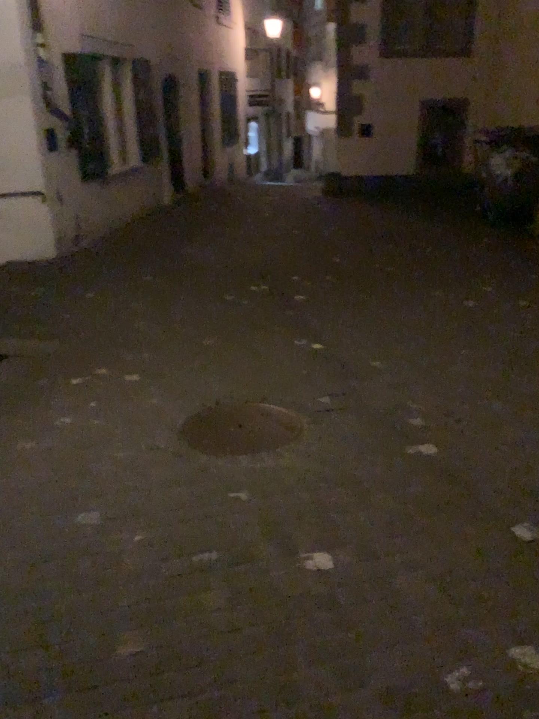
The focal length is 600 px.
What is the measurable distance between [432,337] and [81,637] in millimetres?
3568

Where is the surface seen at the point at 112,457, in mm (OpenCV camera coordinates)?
(-805, 548, 3090)

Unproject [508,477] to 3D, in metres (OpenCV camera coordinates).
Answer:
(1.11, 0.58, 2.78)

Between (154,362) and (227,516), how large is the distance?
227 cm

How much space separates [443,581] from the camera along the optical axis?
2.09m

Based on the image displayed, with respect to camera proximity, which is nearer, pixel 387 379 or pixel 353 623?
pixel 353 623

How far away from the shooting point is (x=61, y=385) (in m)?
4.25

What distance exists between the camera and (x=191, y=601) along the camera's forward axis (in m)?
2.02

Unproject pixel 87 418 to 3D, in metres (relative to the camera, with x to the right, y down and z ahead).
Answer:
(-1.10, 0.40, 3.63)

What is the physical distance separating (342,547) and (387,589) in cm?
28

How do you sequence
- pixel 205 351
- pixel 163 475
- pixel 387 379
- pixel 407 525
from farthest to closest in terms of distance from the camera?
pixel 205 351, pixel 387 379, pixel 163 475, pixel 407 525

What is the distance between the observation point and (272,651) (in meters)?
1.79

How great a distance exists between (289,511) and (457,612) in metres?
0.83

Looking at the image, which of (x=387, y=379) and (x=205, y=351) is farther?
(x=205, y=351)

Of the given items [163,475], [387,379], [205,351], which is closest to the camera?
[163,475]

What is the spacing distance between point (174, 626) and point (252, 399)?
2.02 meters

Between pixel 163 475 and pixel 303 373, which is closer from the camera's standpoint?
pixel 163 475

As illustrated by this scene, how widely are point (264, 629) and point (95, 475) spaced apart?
1347mm

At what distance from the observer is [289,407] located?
368 centimetres

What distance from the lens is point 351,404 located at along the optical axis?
3670mm

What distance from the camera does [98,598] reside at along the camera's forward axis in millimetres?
2039

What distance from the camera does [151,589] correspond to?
6.80 feet

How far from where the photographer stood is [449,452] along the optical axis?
304cm
